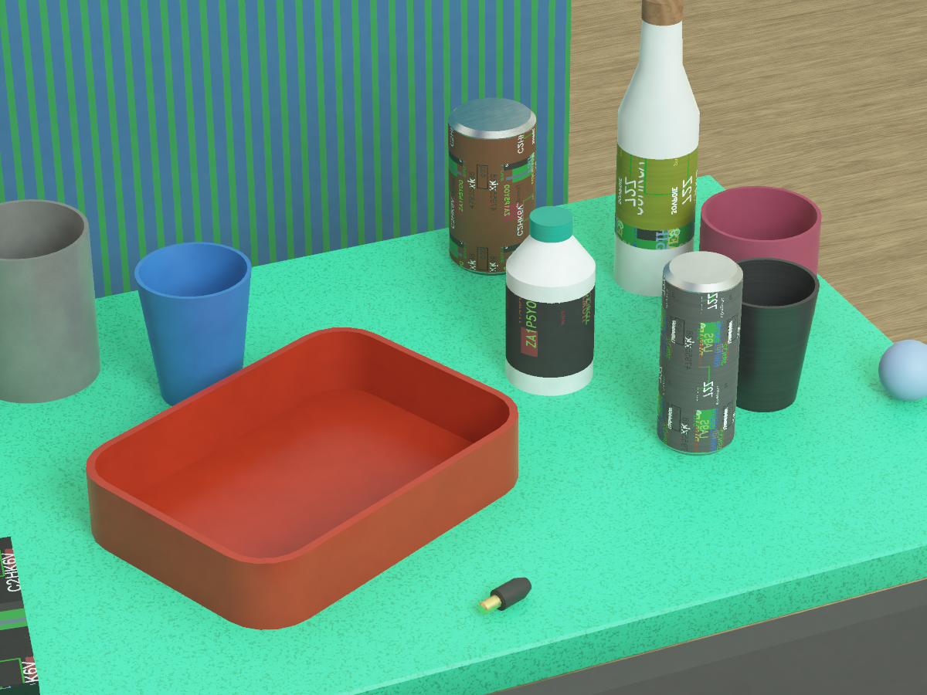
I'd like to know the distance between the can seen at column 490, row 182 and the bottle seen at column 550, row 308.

Around 0.6 ft.

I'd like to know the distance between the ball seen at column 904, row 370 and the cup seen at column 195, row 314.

Around 1.6 ft.

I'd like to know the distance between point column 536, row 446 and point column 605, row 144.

Around 6.5 ft.

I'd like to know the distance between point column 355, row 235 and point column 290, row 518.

Around 2.3 ft.

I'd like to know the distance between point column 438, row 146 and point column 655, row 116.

Around 1.7 ft.

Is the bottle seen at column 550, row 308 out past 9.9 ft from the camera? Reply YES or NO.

NO.

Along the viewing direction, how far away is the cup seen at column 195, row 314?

Around 5.9 ft.

